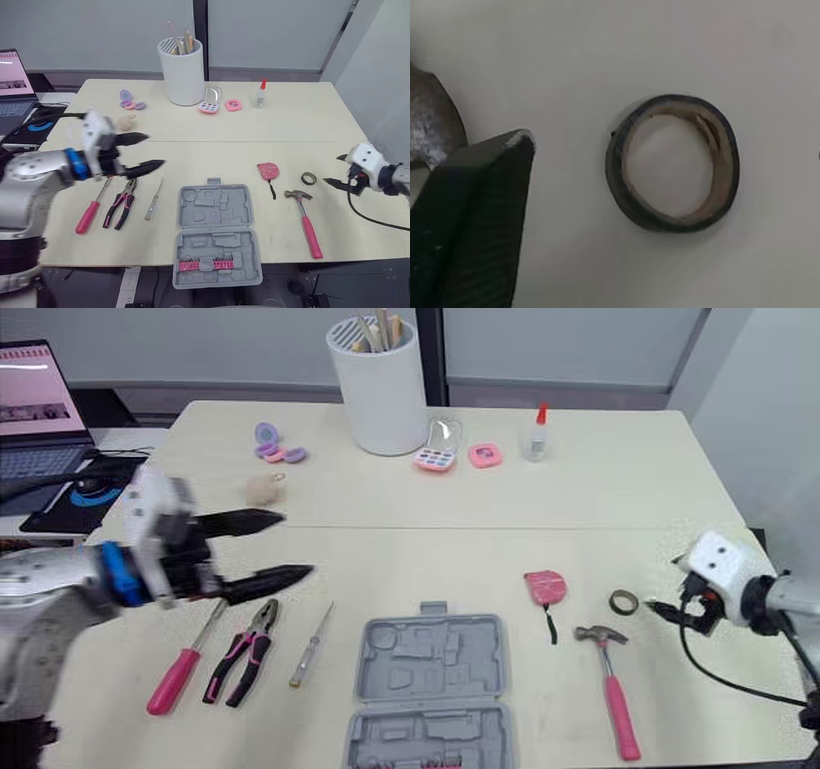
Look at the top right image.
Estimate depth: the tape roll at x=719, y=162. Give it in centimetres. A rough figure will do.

The depth is 16 cm.

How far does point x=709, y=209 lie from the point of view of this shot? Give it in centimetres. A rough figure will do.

Approximately 16 cm.

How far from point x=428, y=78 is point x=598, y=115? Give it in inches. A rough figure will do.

Close to 2 in.

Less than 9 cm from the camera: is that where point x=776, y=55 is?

No

